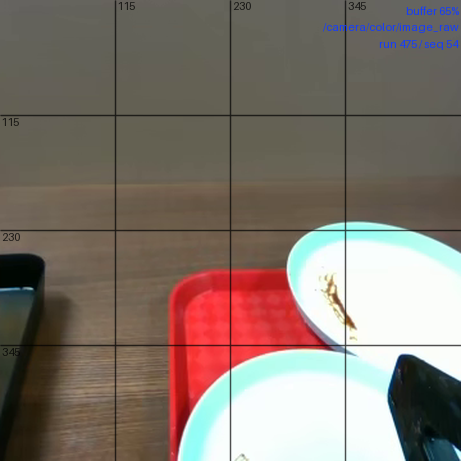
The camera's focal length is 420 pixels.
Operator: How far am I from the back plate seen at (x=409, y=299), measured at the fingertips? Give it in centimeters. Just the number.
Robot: 34.7
